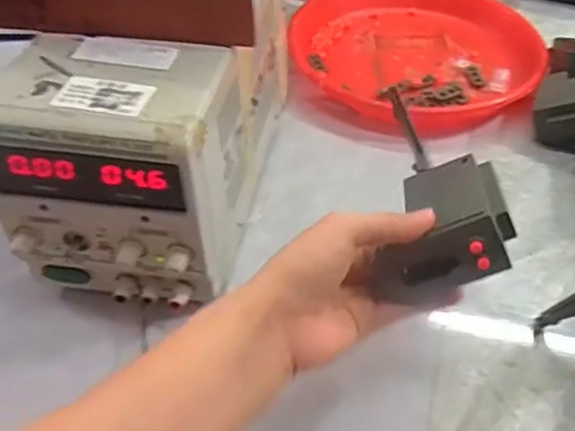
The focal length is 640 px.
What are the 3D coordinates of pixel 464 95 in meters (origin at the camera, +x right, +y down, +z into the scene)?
(0.184, -0.126, 0.648)

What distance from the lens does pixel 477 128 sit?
618 mm

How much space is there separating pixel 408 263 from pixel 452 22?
1.635ft

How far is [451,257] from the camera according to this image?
0.35m

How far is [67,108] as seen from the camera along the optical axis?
386mm

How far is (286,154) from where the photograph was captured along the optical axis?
1.931ft

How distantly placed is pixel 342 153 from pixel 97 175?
0.851 ft

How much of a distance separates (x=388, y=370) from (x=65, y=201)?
228 millimetres

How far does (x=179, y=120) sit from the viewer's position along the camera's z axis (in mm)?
376

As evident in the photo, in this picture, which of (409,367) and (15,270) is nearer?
(409,367)

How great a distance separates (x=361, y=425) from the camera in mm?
399

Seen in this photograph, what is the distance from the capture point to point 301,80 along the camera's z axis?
0.65 metres

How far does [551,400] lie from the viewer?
40.4 cm

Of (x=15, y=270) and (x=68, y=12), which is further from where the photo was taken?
(x=15, y=270)

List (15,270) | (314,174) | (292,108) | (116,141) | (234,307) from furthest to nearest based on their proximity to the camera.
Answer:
(292,108) → (314,174) → (15,270) → (116,141) → (234,307)

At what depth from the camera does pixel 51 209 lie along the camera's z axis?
419 millimetres

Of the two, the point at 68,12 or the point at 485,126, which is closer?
the point at 68,12

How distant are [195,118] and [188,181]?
0.119ft

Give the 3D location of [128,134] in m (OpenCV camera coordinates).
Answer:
(-0.084, -0.045, 0.370)

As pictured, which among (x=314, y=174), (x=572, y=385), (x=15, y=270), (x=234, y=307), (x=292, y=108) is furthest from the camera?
(x=292, y=108)

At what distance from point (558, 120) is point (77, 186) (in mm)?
414

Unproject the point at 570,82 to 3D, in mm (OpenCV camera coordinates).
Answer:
(272, -128, 582)

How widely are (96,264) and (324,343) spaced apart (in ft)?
0.60
